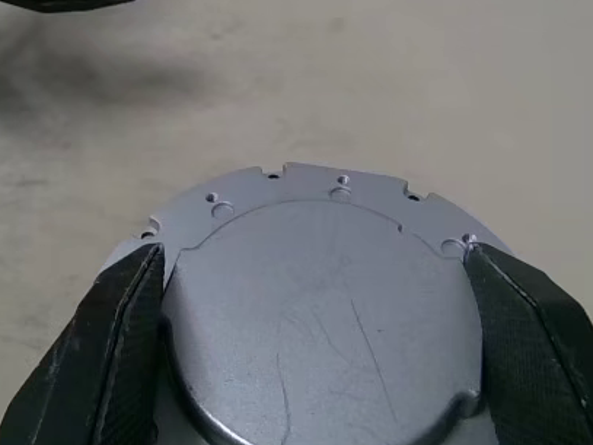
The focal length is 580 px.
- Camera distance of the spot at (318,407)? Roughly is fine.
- 9 centimeters
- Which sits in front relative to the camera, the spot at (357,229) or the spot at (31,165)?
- the spot at (357,229)
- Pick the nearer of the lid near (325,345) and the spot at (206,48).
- the lid near (325,345)
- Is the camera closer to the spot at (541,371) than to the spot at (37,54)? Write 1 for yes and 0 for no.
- 1
